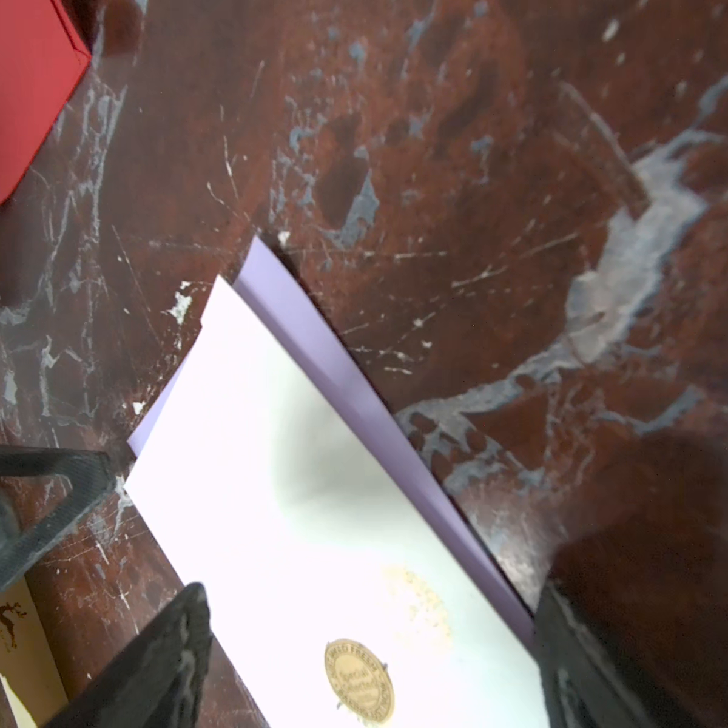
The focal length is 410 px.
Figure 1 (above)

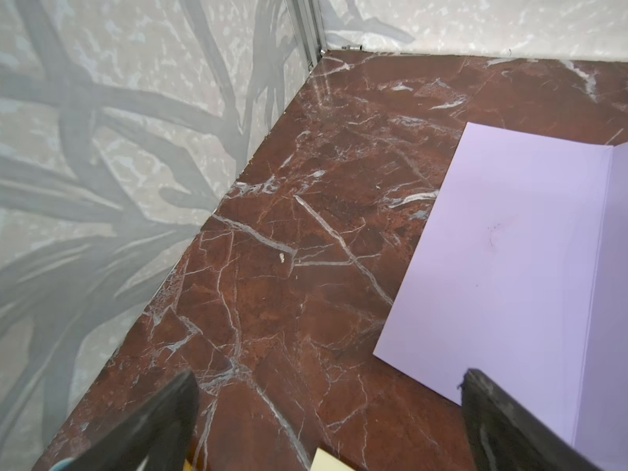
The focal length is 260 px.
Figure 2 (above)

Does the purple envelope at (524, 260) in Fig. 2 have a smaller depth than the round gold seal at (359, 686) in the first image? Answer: No
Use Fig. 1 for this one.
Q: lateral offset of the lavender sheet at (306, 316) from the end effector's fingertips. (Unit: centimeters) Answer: Left 1.9 centimeters
